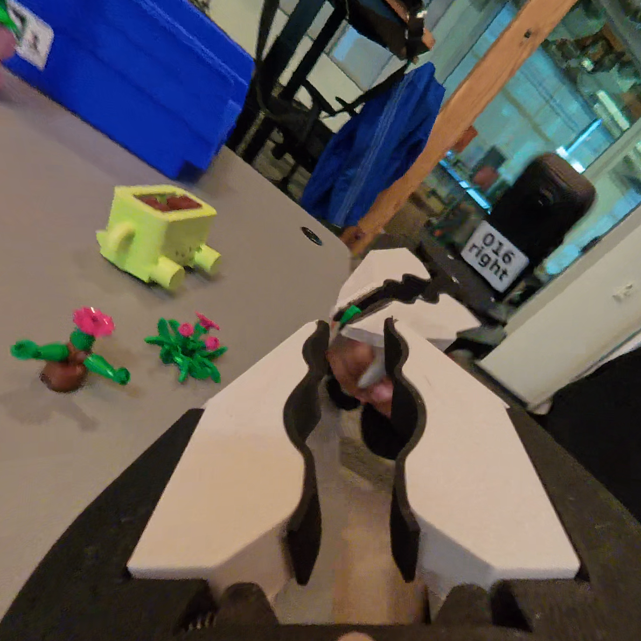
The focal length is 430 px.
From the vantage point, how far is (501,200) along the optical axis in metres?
0.26

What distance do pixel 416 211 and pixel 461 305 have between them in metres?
4.55

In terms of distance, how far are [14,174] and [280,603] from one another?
0.28 meters

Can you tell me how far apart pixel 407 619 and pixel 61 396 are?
0.681 ft

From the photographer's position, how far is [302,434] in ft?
0.33

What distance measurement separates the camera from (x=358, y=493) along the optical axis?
0.26 meters

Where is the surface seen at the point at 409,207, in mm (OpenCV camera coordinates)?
(942, -1112, 4454)

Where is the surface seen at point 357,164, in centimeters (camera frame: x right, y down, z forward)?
(18.3, -65.5, 193.3)

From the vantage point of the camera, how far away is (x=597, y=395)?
11.83 inches

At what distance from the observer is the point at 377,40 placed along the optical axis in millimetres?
2261

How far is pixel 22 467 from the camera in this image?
16.1 cm

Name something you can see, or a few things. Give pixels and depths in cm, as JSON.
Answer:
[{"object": "blue bin", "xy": [114, 32], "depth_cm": 35.5}, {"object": "lime-green lego pot", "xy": [156, 234], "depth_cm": 26.3}, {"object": "pink flower", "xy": [72, 351], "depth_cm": 18.5}]

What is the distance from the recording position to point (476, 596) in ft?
0.18

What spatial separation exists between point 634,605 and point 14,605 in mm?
84

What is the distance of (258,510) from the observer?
0.07 metres
